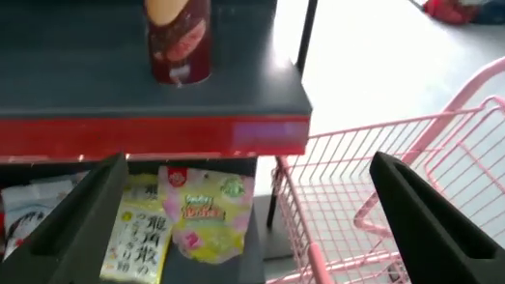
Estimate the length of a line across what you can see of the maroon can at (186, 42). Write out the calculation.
True size ≈ 5.9 cm
Edges: (148, 42), (210, 42)
Size in pixels = 210 - 148 = 62 px
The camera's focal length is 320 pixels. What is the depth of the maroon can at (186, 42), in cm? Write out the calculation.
Depth = focal length × true size / size in pixels = 320 × 5.9 / 62 = 30.5 cm
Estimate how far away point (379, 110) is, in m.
2.05
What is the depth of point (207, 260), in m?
0.64
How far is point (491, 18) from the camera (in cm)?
309.7
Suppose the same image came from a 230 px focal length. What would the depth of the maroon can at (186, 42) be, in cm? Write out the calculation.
Depth = focal length × true size / size in pixels = 230 × 5.9 / 62 = 21.9 cm
